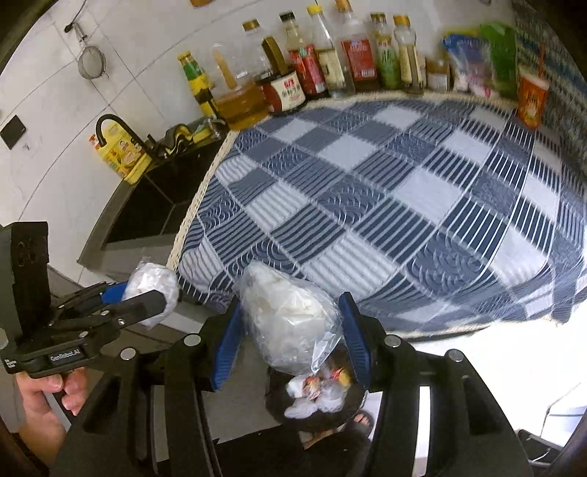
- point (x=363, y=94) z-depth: 43.0 centimetres.
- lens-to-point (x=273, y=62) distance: 37.1 centimetres.
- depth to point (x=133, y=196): 63.1 centimetres.
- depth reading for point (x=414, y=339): 58.2 centimetres.
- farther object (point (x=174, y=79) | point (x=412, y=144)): Point (x=174, y=79).
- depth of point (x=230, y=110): 47.3 centimetres.
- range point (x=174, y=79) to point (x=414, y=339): 109.7 centimetres.
